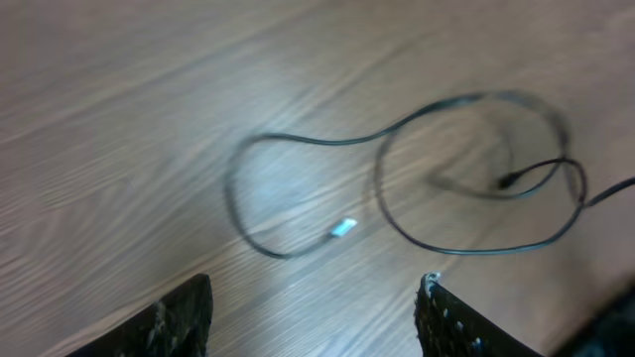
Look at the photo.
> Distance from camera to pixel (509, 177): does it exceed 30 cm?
Yes.
